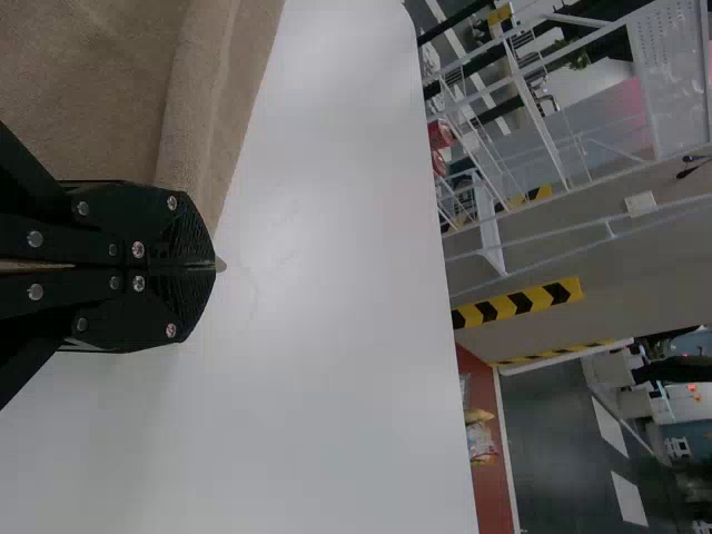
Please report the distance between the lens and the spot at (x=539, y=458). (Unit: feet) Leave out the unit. 11.0
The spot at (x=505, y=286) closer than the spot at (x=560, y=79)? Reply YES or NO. YES
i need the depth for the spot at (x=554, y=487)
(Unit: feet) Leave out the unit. 11.4
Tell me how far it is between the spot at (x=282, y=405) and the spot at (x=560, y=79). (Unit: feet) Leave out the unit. 33.4
